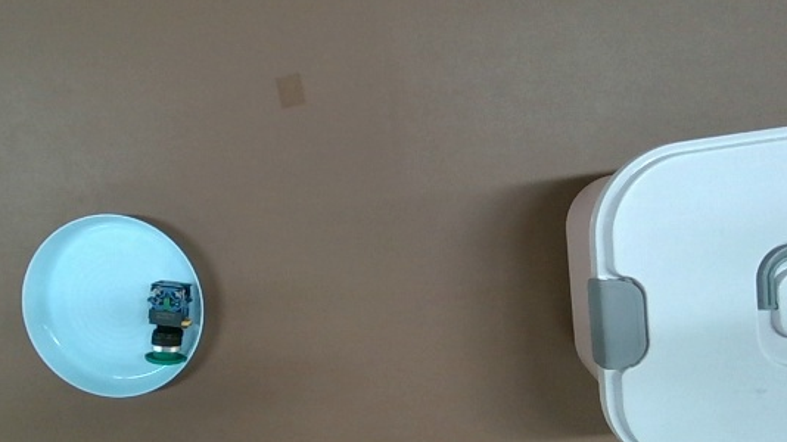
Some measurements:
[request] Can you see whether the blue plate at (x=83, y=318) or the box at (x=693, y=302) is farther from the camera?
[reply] The blue plate.
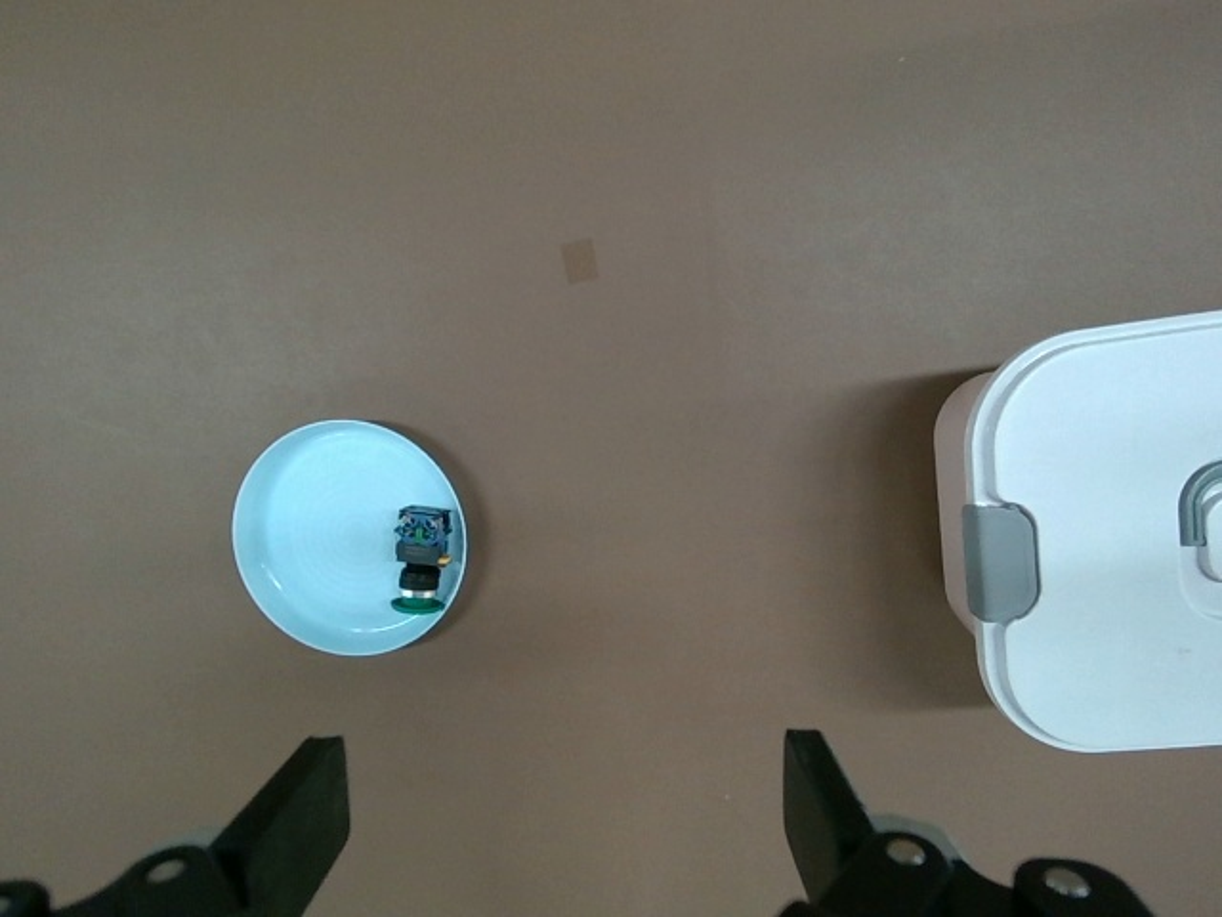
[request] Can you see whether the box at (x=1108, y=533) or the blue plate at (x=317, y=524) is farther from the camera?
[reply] The blue plate.
